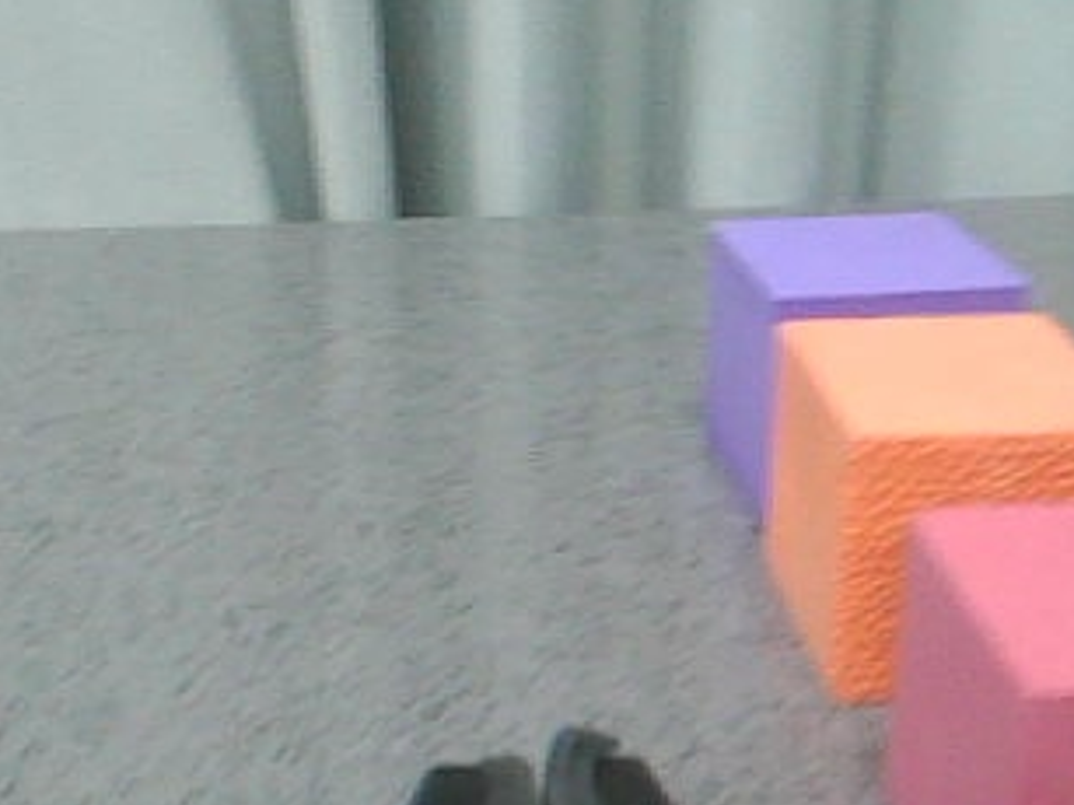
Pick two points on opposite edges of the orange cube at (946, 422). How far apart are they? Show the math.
Real size ≈ 7.9 cm
Edge pixels: (769, 561), (1064, 330)
Size in the image = √((1064 - 769)² + (561 - 330)²) = 375 px
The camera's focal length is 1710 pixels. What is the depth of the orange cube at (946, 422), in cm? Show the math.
Distance = focal length · real size / size in the image = 1710 · 7.9 / 375 = 36.0 cm
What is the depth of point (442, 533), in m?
0.414
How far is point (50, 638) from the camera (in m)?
0.368
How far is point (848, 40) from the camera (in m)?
0.678
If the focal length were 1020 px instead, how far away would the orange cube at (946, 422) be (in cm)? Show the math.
Distance = focal length · real size / size in the image = 1020 · 7.9 / 375 = 21.5 cm
